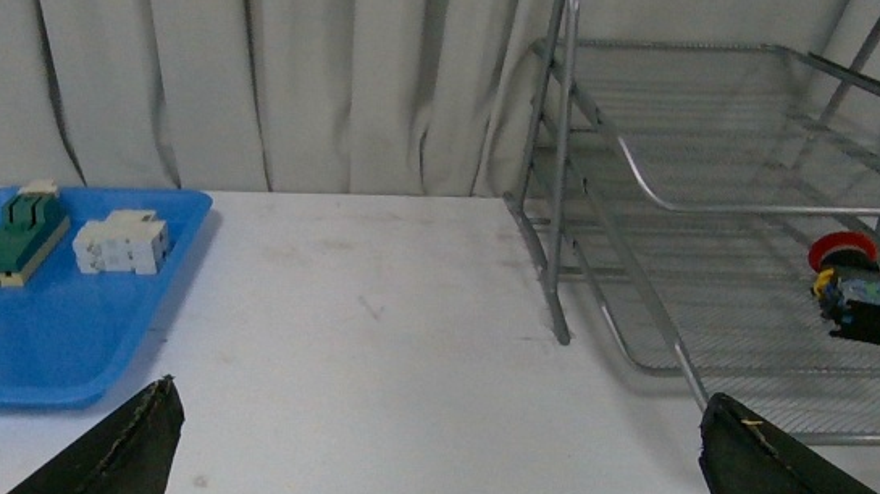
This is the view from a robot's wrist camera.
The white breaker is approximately 0.086 metres in width.
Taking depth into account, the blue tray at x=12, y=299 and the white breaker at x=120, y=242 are 0.104 metres apart.
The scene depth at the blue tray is 0.571 metres.
